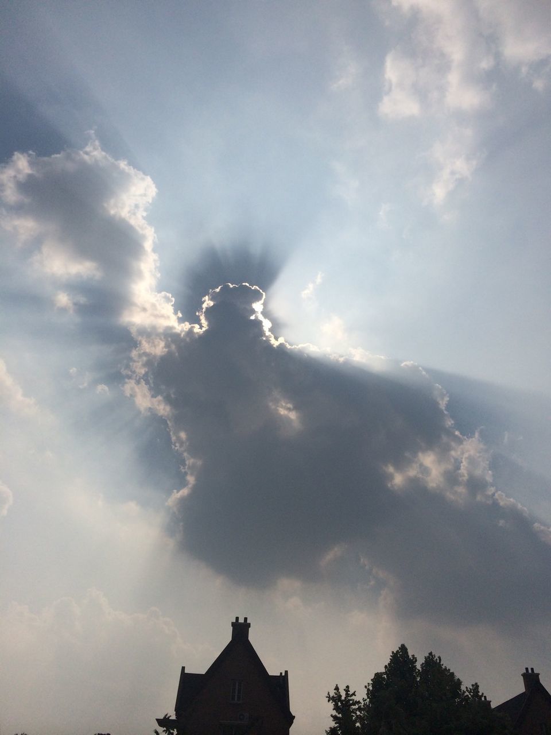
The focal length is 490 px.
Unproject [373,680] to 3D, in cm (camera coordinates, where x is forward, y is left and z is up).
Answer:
(5272, -1057, -3357)

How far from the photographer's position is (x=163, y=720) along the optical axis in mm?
36500

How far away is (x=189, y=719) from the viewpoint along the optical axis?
39.8 meters

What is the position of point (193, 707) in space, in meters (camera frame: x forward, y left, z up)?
(40.28, 6.76, -27.87)

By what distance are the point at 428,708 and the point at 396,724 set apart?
251 cm

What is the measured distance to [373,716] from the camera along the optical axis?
44.0 m

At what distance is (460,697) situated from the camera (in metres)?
36.5

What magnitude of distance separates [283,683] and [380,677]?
48.1 feet

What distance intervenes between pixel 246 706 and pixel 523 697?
87.9ft

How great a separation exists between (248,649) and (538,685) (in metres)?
28.1

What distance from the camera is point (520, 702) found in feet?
153

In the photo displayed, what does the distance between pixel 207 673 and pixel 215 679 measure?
0.82m

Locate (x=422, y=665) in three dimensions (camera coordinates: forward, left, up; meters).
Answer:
(52.69, -15.74, -31.95)

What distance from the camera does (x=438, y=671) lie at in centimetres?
3941

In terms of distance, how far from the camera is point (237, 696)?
4131cm

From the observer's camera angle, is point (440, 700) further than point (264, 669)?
No

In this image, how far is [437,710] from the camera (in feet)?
109

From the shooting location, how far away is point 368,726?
136 ft

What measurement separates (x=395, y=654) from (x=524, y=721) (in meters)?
13.9

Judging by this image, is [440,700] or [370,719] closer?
[440,700]

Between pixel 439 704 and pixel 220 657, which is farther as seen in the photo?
pixel 220 657
